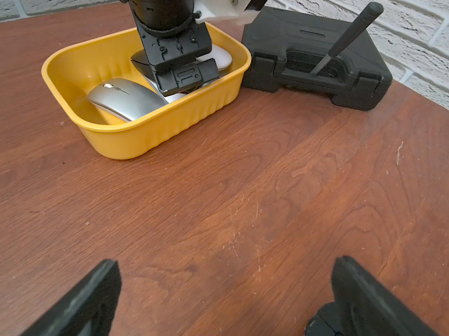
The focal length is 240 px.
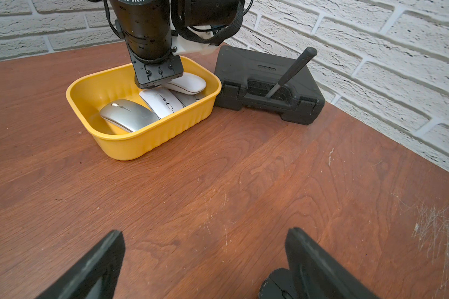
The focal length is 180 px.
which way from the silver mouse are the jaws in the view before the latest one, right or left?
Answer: Right.
